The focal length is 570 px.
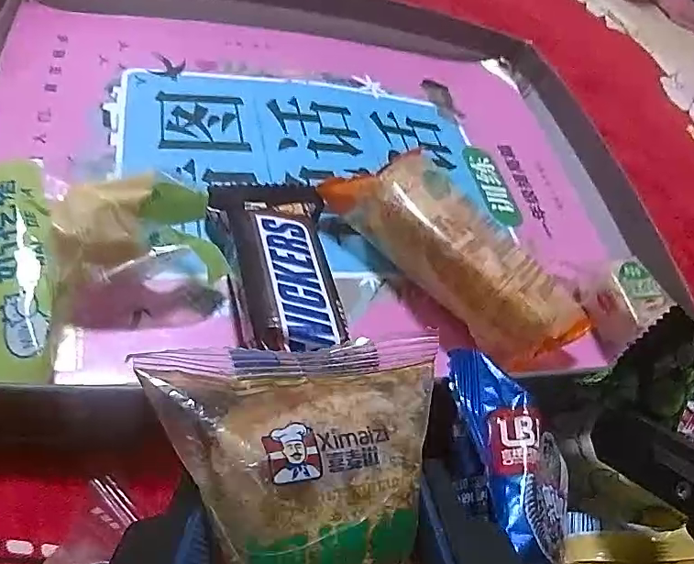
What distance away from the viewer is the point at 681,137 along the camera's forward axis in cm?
40.5

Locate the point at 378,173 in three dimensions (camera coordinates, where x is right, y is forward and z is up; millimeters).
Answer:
(11, 201, 39)

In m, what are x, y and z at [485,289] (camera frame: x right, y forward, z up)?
(0.046, 0.184, -0.002)

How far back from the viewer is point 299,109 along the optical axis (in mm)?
247

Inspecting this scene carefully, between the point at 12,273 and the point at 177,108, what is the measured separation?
113 mm

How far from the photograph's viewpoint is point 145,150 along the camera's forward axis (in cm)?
20.3

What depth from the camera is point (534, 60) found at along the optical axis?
324mm

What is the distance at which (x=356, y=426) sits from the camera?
0.10m

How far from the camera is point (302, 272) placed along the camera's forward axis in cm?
16.8

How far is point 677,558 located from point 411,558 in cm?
11.5

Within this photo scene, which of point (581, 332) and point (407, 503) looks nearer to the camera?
point (407, 503)

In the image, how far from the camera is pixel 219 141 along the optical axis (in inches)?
8.64

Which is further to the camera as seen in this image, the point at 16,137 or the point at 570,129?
the point at 570,129

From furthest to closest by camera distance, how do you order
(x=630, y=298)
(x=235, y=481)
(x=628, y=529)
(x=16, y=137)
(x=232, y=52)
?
(x=232, y=52), (x=630, y=298), (x=16, y=137), (x=628, y=529), (x=235, y=481)

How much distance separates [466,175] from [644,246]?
96 mm

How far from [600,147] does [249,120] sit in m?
0.19

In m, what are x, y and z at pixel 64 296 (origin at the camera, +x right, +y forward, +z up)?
(-0.079, 0.145, -0.003)

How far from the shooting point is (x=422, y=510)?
0.10 meters

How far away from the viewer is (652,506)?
166 millimetres

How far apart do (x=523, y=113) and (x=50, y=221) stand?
0.878ft

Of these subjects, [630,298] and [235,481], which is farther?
[630,298]

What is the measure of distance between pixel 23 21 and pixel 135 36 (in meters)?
0.06

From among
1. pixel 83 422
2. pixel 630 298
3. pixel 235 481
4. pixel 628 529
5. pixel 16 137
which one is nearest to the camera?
pixel 235 481
